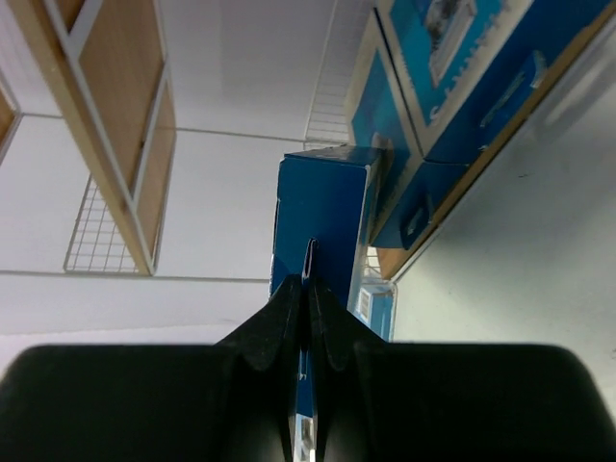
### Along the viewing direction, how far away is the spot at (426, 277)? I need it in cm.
Roughly 32.8cm from the viewpoint.

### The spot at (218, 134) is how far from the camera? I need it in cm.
Maybe 48.3cm.

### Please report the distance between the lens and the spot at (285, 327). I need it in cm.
9.1cm, roughly.

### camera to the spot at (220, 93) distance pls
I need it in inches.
I'd estimate 17.0in.

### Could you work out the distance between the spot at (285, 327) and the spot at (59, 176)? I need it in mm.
400mm or so.

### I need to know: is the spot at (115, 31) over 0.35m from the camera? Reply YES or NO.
NO

